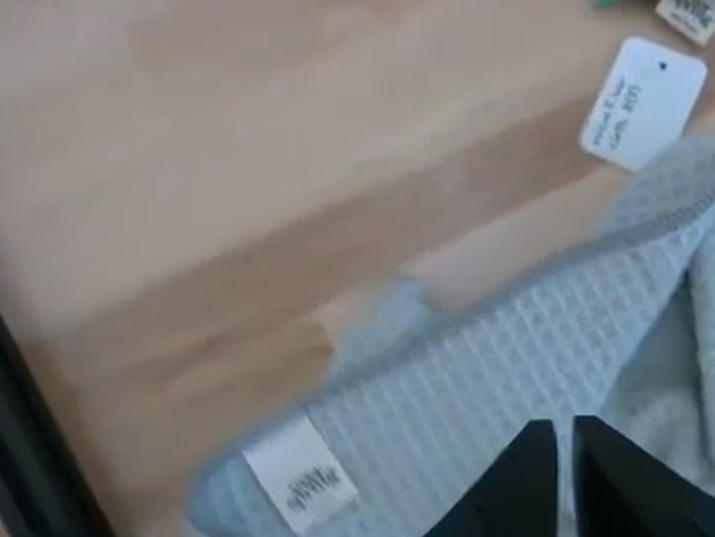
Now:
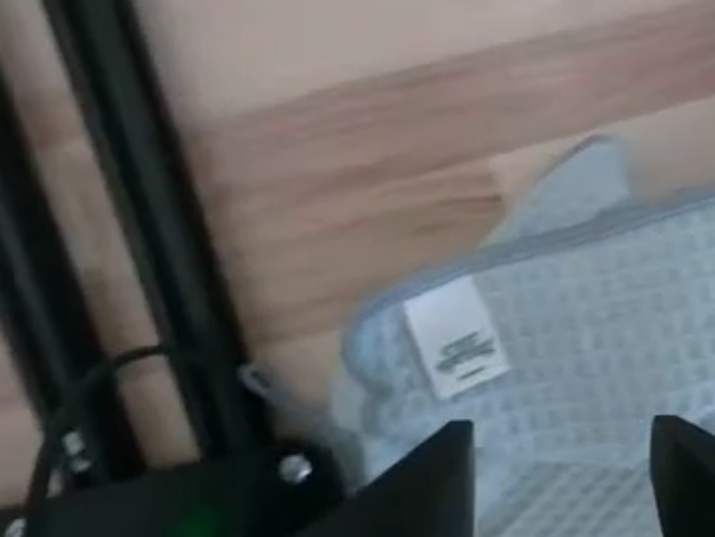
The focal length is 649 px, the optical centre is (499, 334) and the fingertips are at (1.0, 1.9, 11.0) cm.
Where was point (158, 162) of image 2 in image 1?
[1, 381]
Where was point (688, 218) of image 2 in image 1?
[477, 325]
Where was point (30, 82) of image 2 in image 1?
out of view
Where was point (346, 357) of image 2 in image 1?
[191, 514]
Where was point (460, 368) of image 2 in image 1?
[310, 502]
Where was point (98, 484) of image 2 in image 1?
out of view
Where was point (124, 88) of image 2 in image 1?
out of view
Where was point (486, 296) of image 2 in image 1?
[322, 429]
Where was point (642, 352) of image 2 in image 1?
[467, 448]
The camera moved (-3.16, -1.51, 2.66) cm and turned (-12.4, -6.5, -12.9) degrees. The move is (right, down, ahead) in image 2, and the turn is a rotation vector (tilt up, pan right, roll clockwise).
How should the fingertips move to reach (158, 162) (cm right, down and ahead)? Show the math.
Match in image 1: (1, 381)
Lens distortion: too large to triangulate
Estimated depth ~ 21.2 cm
Right of the camera = (x - centre x) * depth / focal length = (158 - 499) * 21.2 / 649 = -11.1 cm
Down from the camera = (y - centre y) * depth / focal length = (162 - 334) * 21.2 / 649 = -5.6 cm
Offset = (right, down, depth) - fingertips = (-11.1, -5.6, 21.2) - (1.0, 1.9, 11.0) = (-12.1, -7.5, 10.2) cm
Would the fingertips close on that exact spot? no
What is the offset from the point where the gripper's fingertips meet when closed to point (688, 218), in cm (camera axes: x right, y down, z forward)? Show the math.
Match in image 1: (477, 325)
Lens distortion: small
With the camera's turn undone = (477, 325) rotated by (12.4, 6.5, 12.9) degrees = (570, 186)
Shift in x = 570 - 688 = -118 px
Pixels from centre = 570 - 499 = 71 px
Depth = (focal length * move right - pixels from centre * move ahead) / shift = (649 * (-3.16) - 71 * 2.66) / (-118) = (-2050.84 - 188.86) / (-118) = -2239.7 / (-118) = 19.0 cm
Right of the camera = (x - centre x) * depth / focal length = (688 - 499) * 19.0 / 649 = 5.5 cm
Down from the camera = (y - centre y) * depth / focal length = (218 - 334) * 19.0 / 649 = -3.4 cm
Offset = (right, down, depth) - fingertips = (5.5, -3.4, 19.0) - (1.0, 1.9, 11.0) = (4.5, -5.3, 8.0) cm
Would the fingertips close on that exact spot? no
